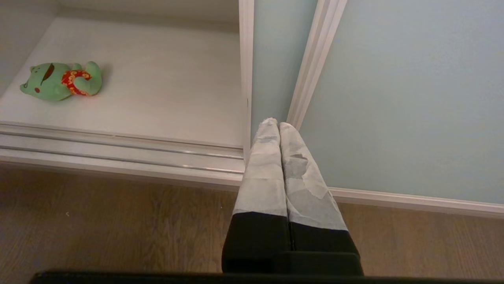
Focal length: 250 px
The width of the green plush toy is 11 cm.
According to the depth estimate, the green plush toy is 70 cm from the camera.
